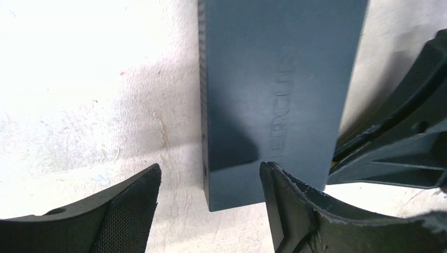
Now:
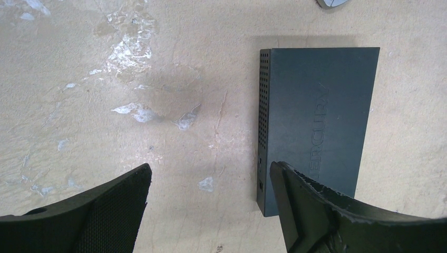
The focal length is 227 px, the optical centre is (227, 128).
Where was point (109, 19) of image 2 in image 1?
out of view
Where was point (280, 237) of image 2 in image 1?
[218, 231]
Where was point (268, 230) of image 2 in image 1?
[200, 225]
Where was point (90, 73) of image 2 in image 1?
out of view
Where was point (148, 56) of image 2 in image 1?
out of view
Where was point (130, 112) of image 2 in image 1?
out of view
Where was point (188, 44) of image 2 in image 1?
out of view
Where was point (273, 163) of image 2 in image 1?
on the gripper
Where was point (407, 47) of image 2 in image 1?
out of view
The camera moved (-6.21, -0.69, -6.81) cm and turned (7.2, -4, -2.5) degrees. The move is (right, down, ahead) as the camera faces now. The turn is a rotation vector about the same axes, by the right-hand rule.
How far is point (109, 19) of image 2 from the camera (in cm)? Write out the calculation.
Match in image 1: out of view, so can't triangulate
Estimated depth: about 17.1 cm
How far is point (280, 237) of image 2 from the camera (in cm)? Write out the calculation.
Match in image 1: (218, 231)
Lens distortion: small
With the camera's turn undone = (218, 231) rotated by (-7.2, 4, 2.5) degrees = (228, 267)
Shift in x = 228 - 280 = -52 px
Pixels from centre = 228 - 227 = 1 px
Depth = (focal length * move right - pixels from centre * move ahead) / shift = (227 * (-6.21) - 1 * (-6.81)) / (-52) = (-1409.67 - (-6.81)) / (-52) = -1402.86 / (-52) = 27.0 cm
